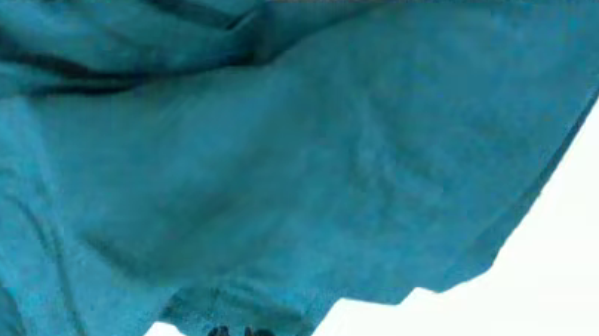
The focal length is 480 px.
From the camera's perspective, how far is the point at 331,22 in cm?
18.0

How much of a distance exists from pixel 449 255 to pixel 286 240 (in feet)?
0.224

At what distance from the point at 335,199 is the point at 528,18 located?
3.67 inches

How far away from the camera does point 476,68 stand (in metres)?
0.172

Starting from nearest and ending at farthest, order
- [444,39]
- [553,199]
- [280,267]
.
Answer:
[444,39]
[553,199]
[280,267]

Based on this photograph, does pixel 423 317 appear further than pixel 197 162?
Yes

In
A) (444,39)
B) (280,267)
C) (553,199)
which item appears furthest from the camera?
(280,267)

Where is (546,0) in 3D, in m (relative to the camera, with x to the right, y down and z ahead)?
(0.079, -0.054, 0.163)

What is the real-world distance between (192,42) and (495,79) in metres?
0.114

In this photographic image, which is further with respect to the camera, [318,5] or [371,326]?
[371,326]

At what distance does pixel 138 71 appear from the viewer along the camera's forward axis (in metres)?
0.200

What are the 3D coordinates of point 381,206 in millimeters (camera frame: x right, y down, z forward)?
(33, 16, 200)

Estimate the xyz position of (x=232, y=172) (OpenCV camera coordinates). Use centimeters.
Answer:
(-2.9, 0.2, 20.2)

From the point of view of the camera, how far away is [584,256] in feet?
0.647

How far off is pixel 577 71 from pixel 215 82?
4.97 inches

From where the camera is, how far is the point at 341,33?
0.178m

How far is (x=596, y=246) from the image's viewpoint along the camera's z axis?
19.5 cm

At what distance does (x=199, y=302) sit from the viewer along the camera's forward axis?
24.0 cm

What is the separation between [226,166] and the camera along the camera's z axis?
0.201m

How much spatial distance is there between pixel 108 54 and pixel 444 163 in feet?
0.467

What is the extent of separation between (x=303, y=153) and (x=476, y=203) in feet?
0.229

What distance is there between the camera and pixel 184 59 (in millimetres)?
195
